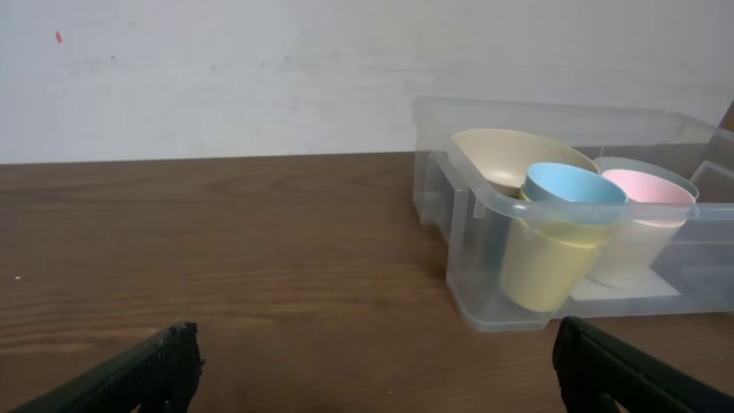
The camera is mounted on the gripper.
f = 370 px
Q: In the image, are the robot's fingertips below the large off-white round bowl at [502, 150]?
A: yes
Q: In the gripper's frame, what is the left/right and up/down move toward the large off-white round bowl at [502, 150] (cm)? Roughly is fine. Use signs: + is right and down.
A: 17, 7
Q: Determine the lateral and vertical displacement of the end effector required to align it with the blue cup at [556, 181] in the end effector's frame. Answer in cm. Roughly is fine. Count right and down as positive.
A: 16, 5
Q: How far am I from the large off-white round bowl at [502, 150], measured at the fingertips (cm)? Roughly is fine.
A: 43
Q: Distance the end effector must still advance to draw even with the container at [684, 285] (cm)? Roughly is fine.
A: 20
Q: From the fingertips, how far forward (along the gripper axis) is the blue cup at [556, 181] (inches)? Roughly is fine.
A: 9
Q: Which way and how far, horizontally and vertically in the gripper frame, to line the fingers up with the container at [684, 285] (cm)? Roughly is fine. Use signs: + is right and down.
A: 28, 14
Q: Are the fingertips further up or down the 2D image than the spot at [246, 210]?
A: down
